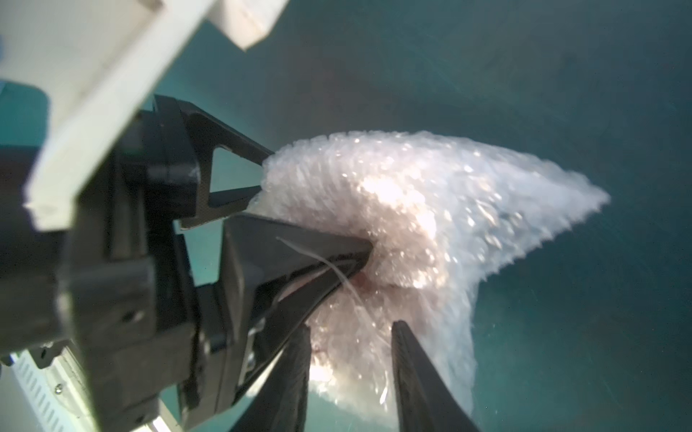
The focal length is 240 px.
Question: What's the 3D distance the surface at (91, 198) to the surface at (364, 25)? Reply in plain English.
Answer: Straight line: 221 mm.

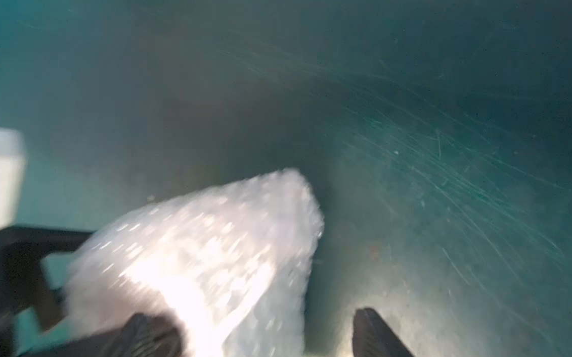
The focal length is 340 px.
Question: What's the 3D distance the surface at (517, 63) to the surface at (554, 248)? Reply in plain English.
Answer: Straight line: 78 mm.

